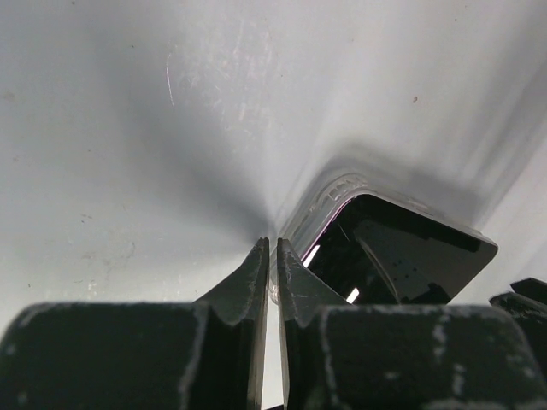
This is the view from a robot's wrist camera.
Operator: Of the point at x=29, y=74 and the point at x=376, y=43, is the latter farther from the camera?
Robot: Yes
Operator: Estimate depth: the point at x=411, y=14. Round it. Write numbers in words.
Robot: Twelve centimetres
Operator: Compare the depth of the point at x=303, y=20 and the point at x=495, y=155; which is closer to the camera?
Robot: The point at x=303, y=20
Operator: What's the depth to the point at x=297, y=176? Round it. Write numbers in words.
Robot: Fourteen centimetres
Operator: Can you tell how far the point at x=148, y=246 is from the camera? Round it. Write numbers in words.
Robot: Thirteen centimetres
